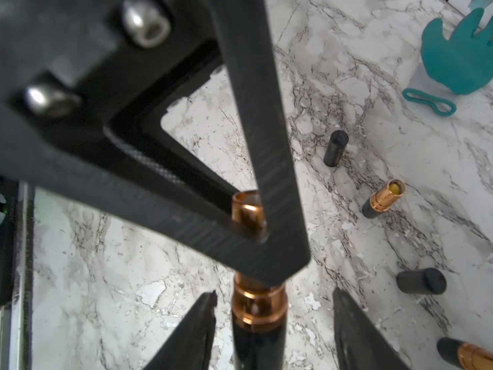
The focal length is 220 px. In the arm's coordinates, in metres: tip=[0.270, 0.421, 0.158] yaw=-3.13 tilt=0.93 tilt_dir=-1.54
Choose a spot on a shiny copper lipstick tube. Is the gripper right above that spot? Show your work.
Shiny copper lipstick tube: pixel (463, 354)
Spot straight below the gripper: (272, 303)
Error right in the image ≈ 0.151 m
Error up in the image ≈ -0.032 m
Image right, in the arm's axes = (cos(yaw), sin(yaw)) = (cos(-3.13), sin(-3.13)) = (-1.000, -0.012)
Image up, in the arm's axes = (-sin(yaw), cos(yaw)) = (0.012, -1.000)
Move = error right × image right + error up × image up = 0.151 × (-1.000, -0.012) + (-0.032) × (0.012, -1.000) = (-0.151, 0.030) m
Goal = tip + move = (0.270, 0.421) + (-0.151, 0.030) = (0.119, 0.451) m
Distance to move = √((-0.151)² + 0.030²) = 0.154 m
Lined up (within 0.02 m)? 0.154 ≥ 0.02, so no
